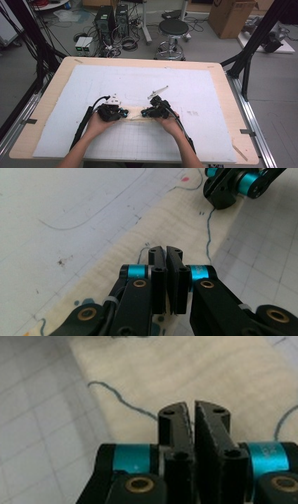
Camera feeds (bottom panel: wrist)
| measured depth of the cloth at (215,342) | 4.7 inches |
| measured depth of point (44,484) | 5.9 inches |
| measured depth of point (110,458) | 3.2 inches |
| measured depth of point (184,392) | 4.7 inches |
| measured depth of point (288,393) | 3.9 inches |
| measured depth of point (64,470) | 5.9 inches |
